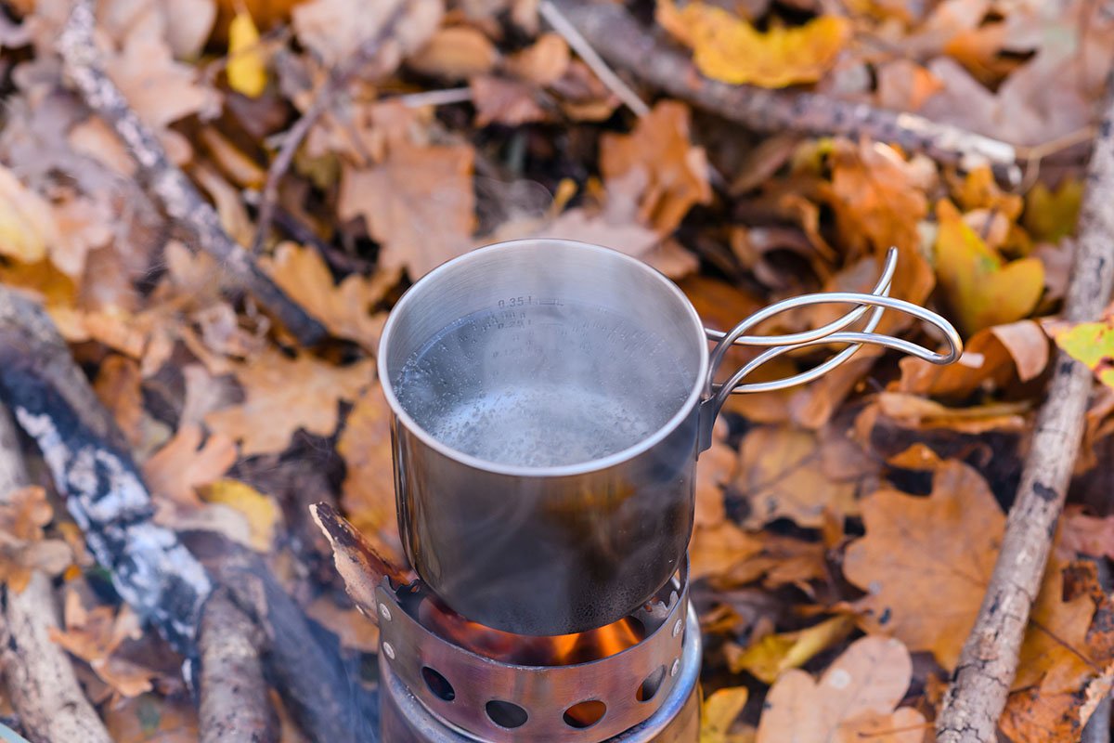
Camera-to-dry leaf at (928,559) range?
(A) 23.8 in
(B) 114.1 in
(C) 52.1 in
A

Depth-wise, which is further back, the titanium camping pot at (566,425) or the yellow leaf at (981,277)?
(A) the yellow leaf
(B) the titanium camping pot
A

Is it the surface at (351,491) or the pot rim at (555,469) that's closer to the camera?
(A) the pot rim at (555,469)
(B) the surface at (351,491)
A

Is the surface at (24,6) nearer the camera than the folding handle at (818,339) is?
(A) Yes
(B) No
B

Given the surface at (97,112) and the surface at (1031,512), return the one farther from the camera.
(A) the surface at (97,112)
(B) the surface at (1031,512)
A

